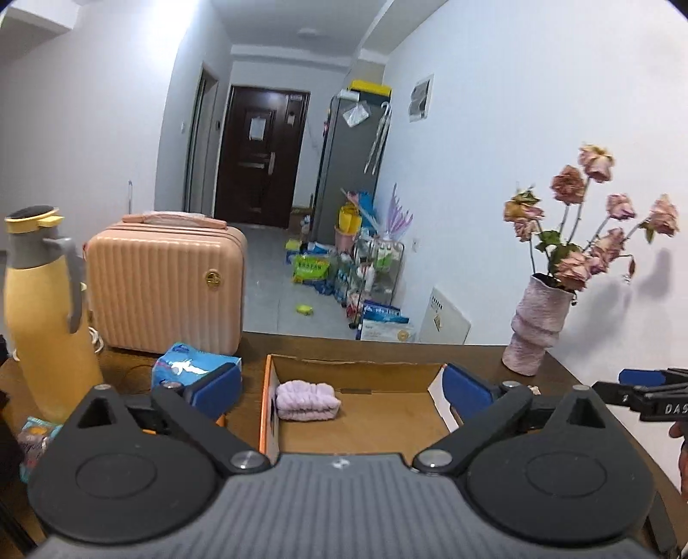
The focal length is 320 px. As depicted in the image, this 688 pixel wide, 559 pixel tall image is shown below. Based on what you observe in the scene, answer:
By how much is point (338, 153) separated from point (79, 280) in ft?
9.51

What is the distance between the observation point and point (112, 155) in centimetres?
206.5

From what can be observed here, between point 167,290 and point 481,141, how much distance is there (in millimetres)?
1451

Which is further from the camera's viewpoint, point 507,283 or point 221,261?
point 507,283

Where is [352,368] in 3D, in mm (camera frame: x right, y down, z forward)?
(16, 143, 557)

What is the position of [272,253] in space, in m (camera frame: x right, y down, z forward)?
(-0.823, -0.393, 3.676)

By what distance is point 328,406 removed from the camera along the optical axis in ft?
1.60

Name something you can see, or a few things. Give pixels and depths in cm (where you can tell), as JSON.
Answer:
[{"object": "pink suitcase", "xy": [168, 284], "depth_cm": 48.9}, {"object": "lilac fluffy headband", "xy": [308, 401], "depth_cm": 47.8}, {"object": "yellow thermos jug", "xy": [47, 318]}, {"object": "blue tissue pack", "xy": [189, 366], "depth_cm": 46.0}, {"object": "open cardboard box", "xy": [357, 366], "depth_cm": 55.7}]

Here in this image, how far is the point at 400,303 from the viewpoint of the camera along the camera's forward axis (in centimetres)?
218.1

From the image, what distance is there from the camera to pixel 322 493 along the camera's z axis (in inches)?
1.95

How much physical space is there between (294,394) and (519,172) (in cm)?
113.8

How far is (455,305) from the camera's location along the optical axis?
1503 millimetres

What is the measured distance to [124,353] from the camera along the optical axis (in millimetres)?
526

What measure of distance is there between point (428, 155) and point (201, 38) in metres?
2.55

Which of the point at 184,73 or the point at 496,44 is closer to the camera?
the point at 496,44

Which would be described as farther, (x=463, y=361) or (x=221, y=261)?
(x=463, y=361)

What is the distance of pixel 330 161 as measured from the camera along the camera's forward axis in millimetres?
2906

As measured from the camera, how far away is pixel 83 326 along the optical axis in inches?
13.37
